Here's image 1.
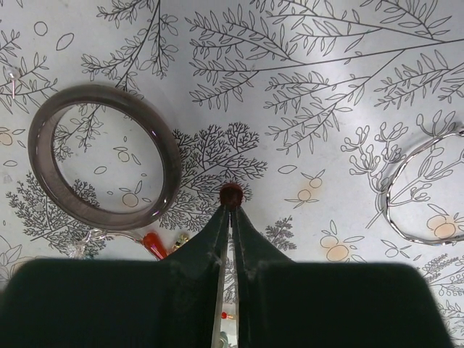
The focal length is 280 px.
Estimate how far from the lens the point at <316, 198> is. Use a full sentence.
The point at <316, 198> has a depth from the camera of 15.0 centimetres.

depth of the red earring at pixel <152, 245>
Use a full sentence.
Relative to the camera, the red earring at pixel <152, 245> sits at a depth of 16.2 centimetres.

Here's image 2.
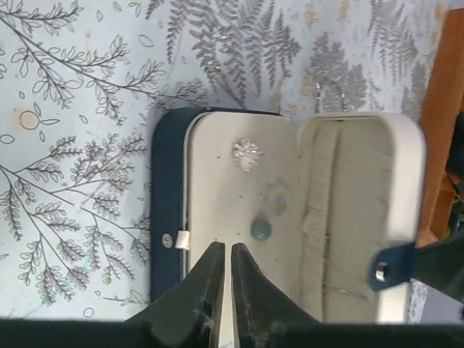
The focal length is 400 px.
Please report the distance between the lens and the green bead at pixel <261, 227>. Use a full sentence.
Relative to the camera, the green bead at pixel <261, 227> sits at a depth of 26.9 centimetres.

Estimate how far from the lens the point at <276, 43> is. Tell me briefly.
The point at <276, 43> is at a depth of 32.7 centimetres.

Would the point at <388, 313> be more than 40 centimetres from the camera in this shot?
no

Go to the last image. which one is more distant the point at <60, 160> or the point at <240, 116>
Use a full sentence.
Seen from the camera, of the point at <60, 160> and the point at <240, 116> the further one is the point at <240, 116>.

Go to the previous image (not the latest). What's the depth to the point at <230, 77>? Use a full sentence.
The estimated depth of the point at <230, 77> from the camera is 12.9 centimetres.

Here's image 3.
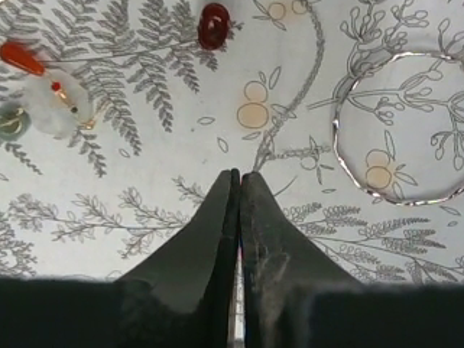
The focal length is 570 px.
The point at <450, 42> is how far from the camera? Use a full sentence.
The camera sees the point at <450, 42> at a depth of 21.1 centimetres.

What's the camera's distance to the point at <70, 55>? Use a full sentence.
From the look of it, the point at <70, 55> is 23.1 centimetres from the camera.

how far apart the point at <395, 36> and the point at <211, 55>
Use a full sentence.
The actual distance between the point at <395, 36> and the point at <211, 55> is close to 7.2 centimetres.

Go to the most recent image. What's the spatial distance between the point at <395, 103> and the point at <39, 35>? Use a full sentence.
The vector from the point at <395, 103> to the point at <39, 35> has a length of 14.7 centimetres.

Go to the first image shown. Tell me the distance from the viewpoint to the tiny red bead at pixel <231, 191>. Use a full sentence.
The tiny red bead at pixel <231, 191> is at a depth of 14.9 centimetres.

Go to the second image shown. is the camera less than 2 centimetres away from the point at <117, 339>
no

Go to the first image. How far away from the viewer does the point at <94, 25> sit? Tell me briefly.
The depth of the point at <94, 25> is 12.4 centimetres.

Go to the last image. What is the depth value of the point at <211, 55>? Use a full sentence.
Relative to the camera, the point at <211, 55> sits at a depth of 22.4 centimetres.

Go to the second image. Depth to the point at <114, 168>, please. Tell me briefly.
The point at <114, 168> sits 22.9 centimetres from the camera.

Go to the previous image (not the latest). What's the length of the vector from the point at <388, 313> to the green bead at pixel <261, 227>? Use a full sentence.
The real-world distance between the point at <388, 313> and the green bead at pixel <261, 227> is approximately 9.4 centimetres.

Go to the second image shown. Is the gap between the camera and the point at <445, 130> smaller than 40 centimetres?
no

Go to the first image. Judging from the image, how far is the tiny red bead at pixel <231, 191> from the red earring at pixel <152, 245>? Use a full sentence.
The direct distance between the tiny red bead at pixel <231, 191> and the red earring at pixel <152, 245> works out to 5.7 centimetres.

